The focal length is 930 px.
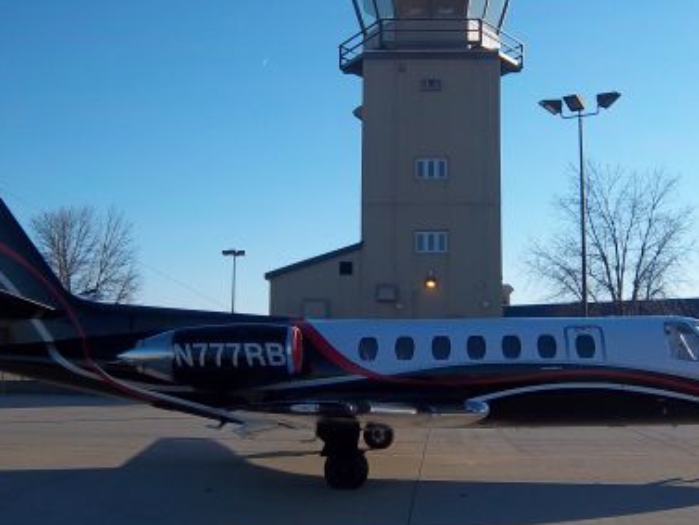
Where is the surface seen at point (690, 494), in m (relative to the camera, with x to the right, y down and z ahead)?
(4.71, 3.19, 12.94)

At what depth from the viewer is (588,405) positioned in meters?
14.9

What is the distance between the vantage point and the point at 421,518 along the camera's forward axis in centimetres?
1146

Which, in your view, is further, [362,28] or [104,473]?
[362,28]

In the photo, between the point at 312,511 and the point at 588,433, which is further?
the point at 588,433

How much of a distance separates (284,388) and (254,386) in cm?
47

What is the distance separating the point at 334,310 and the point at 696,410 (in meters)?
23.6

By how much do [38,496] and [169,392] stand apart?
2.78 meters

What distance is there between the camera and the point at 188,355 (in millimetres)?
15069

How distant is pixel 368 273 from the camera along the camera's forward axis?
123 ft

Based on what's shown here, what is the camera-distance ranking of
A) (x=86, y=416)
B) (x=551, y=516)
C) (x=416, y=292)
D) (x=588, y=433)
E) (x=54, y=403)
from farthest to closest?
(x=416, y=292) → (x=54, y=403) → (x=86, y=416) → (x=588, y=433) → (x=551, y=516)

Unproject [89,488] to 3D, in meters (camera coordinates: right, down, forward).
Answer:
(-3.67, 3.19, 13.78)

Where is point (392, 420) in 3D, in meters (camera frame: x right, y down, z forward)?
(0.61, 2.19, 13.26)

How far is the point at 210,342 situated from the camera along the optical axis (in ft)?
49.4

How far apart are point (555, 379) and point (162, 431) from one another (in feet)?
34.0

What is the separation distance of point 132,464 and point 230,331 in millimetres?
3124

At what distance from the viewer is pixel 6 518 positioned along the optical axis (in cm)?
1166

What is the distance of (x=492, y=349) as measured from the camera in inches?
595

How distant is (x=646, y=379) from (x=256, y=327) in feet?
20.5

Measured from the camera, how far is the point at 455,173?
3729 cm

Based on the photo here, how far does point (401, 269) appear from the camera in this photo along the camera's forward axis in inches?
1467

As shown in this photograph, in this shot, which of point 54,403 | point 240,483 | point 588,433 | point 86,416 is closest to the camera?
point 240,483

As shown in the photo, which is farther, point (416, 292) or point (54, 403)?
point (416, 292)
